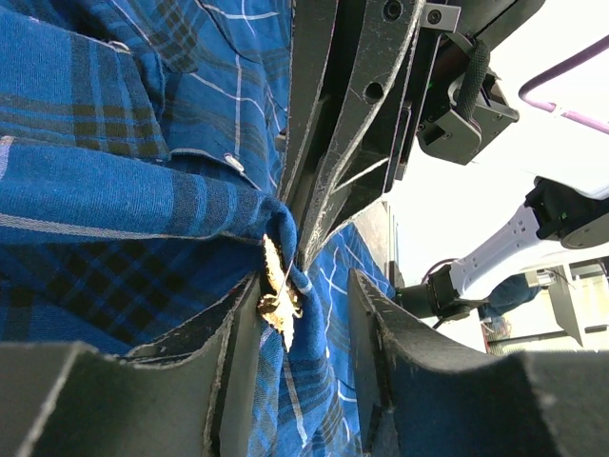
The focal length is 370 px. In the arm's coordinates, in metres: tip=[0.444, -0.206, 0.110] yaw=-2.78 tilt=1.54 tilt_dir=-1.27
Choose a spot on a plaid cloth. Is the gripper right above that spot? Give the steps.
Plaid cloth: at (145, 107)
Going straight down, the gripper lands at: (301, 277)
Error right in the picture ≈ -0.055 m
Error up in the picture ≈ 0.088 m
Picture right, in the arm's axes = (cos(yaw), sin(yaw)) = (cos(-2.78), sin(-2.78)) = (-0.935, -0.354)
Picture up, in the arm's axes = (-sin(yaw), cos(yaw)) = (0.354, -0.935)
Move = error right × picture right + error up × picture up = -0.055 × (-0.935, -0.354) + 0.088 × (0.354, -0.935) = (0.083, -0.063) m
Goal = tip + move = (0.444, -0.206) + (0.083, -0.063) = (0.527, -0.269) m
Distance to move = √(0.083² + (-0.063)²) = 0.104 m
Lined up (within 0.02 m)? 0.104 ≥ 0.02, so no
